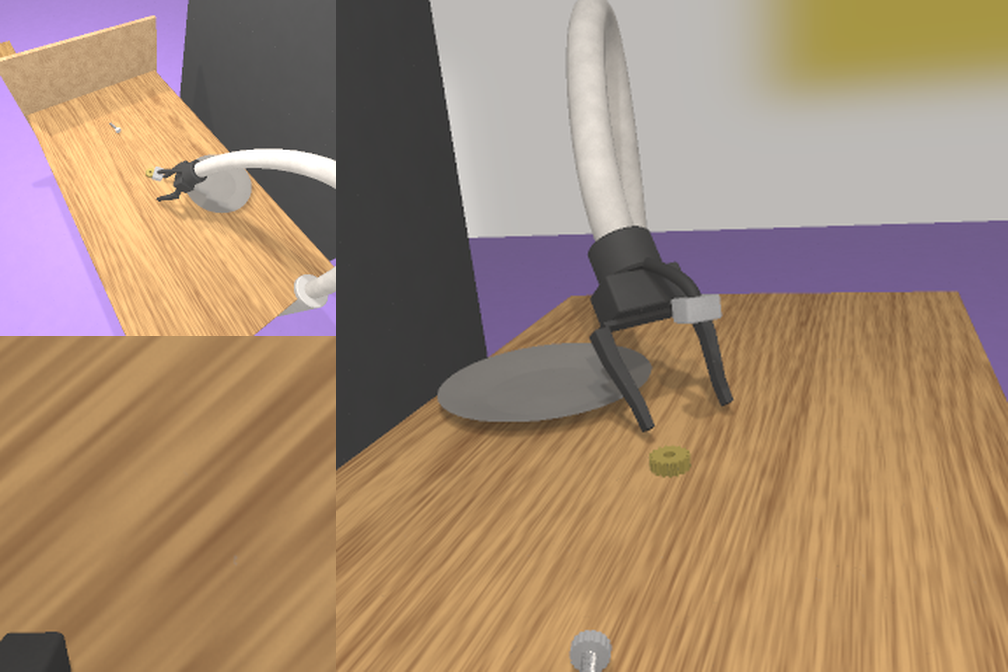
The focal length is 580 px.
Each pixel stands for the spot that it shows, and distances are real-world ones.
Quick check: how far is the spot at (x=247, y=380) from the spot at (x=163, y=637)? 2.1 inches
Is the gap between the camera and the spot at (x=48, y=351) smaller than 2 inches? No
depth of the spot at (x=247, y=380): 4.5 inches
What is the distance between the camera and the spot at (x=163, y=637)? 4.3 inches
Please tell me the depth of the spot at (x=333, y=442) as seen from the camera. 4.3 inches
